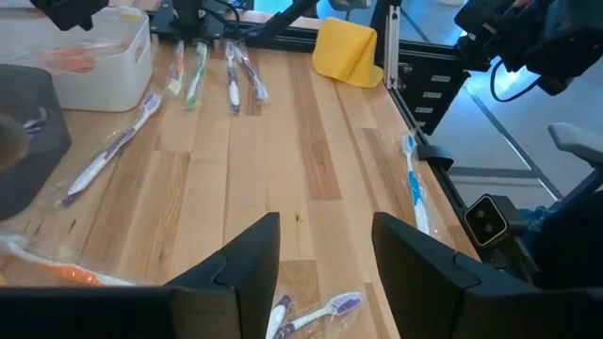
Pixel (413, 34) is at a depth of 298 centimeters.
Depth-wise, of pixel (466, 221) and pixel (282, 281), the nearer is pixel (282, 281).
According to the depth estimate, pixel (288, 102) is 48 centimeters from the camera.
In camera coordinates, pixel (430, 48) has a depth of 67 centimeters.
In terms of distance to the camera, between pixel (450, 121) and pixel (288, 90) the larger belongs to pixel (450, 121).
